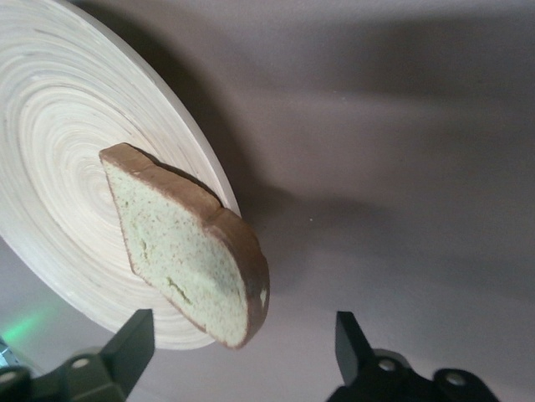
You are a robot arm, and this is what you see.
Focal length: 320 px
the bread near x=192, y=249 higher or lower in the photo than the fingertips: Higher
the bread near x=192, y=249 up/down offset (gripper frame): Up by 28 mm
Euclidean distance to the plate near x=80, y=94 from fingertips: 191 mm
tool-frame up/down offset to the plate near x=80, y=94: Up by 127 mm
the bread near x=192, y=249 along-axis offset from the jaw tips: 34 mm
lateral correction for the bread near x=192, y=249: Left by 35 mm
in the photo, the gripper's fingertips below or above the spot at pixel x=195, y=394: Above
